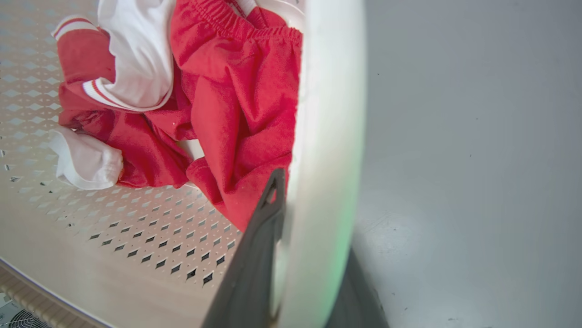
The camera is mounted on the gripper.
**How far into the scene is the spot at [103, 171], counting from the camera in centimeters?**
20 cm

